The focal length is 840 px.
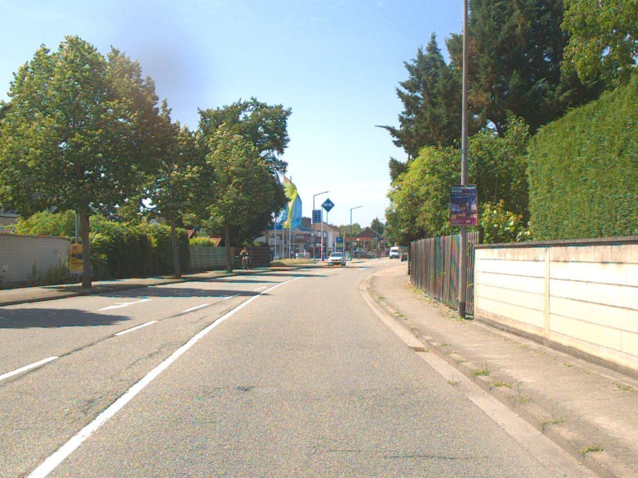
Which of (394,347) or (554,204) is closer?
(394,347)

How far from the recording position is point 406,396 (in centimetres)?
895

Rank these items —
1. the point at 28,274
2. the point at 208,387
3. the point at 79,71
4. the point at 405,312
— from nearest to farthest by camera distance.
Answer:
the point at 208,387, the point at 405,312, the point at 79,71, the point at 28,274

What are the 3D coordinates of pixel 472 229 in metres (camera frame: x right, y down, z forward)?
(3.71, -0.22, 20.19)

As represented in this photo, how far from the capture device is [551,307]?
41.9ft

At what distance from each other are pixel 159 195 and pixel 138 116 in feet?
52.9

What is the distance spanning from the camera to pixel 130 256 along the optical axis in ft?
139

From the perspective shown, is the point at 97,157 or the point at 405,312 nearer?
the point at 405,312

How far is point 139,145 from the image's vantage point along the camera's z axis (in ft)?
98.6

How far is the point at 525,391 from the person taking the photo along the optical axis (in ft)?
28.9

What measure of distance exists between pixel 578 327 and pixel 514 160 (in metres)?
11.9

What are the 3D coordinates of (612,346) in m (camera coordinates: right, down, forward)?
(3.61, 1.26, 10.29)

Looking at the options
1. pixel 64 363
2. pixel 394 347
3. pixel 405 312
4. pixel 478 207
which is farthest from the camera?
pixel 478 207

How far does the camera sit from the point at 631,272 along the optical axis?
383 inches

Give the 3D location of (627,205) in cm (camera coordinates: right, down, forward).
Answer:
(431, -45, 1172)

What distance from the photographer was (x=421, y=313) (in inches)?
792

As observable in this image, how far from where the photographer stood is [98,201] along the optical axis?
2851 cm

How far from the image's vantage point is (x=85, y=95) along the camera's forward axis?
94.6ft

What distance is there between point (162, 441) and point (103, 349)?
20.9ft

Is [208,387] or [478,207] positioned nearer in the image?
[208,387]

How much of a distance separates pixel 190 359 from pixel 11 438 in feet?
16.9

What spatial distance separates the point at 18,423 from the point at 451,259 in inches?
645

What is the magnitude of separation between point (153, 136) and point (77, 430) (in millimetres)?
23867
